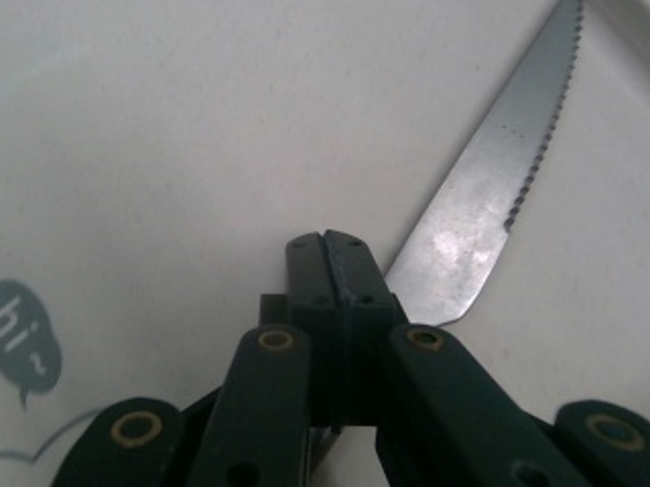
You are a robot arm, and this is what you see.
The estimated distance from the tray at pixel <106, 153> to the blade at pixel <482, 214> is 4.0in.
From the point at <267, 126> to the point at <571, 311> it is 3.6in.
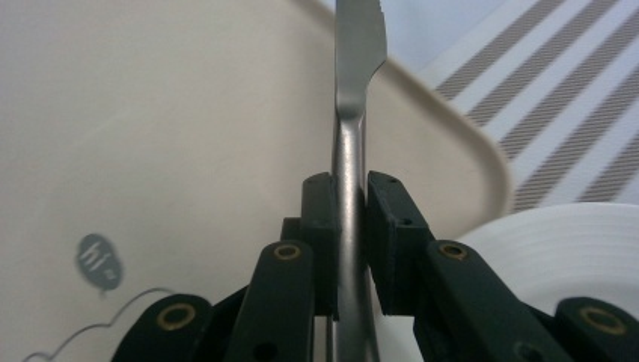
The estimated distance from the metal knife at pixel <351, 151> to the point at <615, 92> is 6.7in.
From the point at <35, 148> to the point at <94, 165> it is 1.6in.
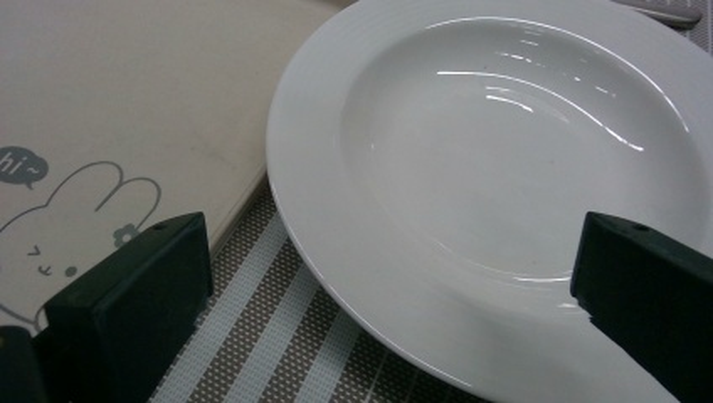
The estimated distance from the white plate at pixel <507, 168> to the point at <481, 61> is 2.6in.
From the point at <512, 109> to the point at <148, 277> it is 7.3in.
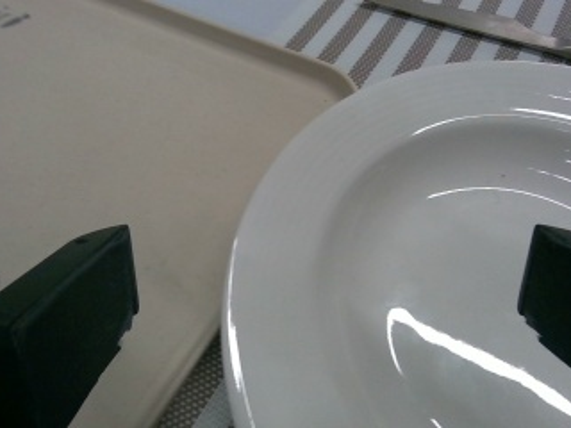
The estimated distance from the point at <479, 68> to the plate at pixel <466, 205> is 2.4in.
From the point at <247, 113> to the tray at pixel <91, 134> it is 3.3in.
